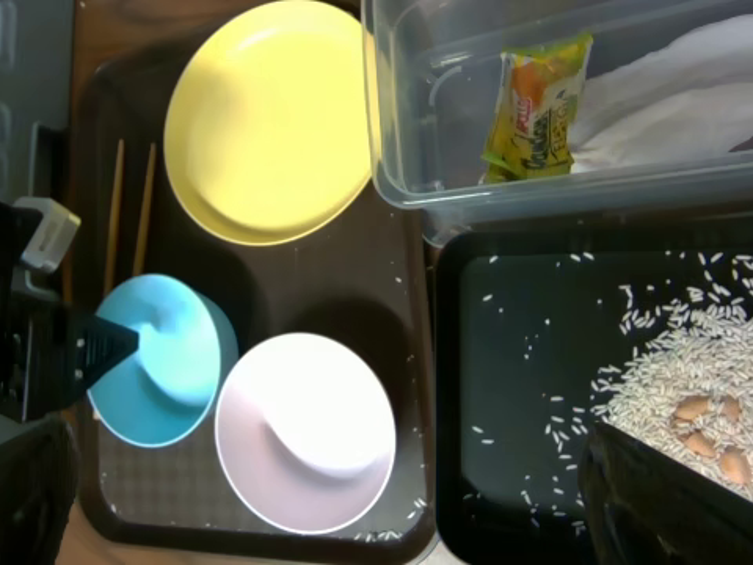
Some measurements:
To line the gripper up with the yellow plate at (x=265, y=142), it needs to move 4.5 cm left.
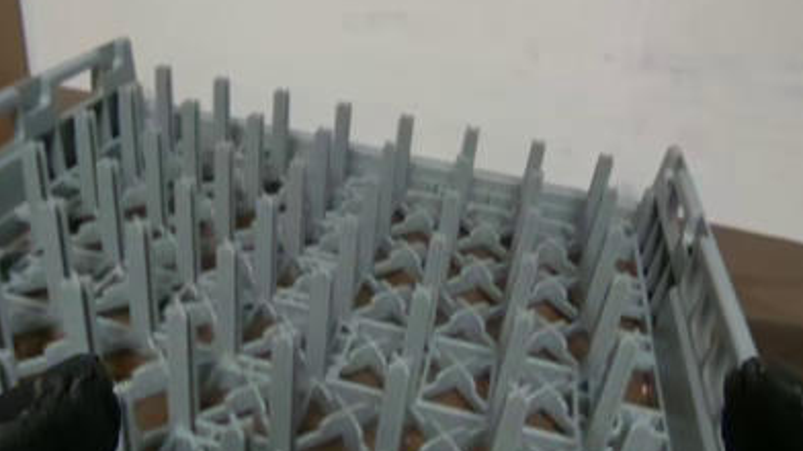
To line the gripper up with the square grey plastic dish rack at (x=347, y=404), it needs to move 3.7 cm left.
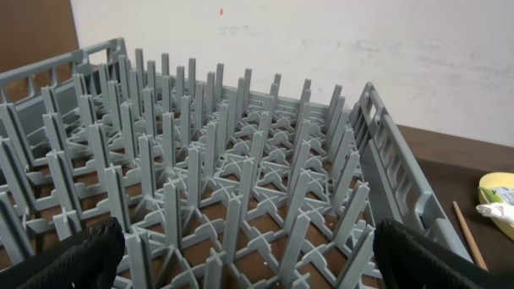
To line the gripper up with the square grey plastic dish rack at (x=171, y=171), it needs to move 9.3 cm left.
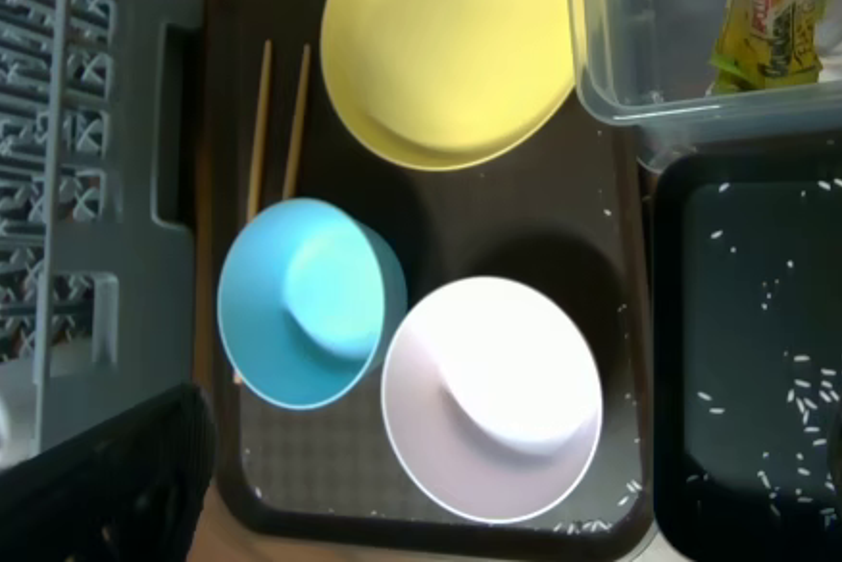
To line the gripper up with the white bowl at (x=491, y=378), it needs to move 1.4 cm left.
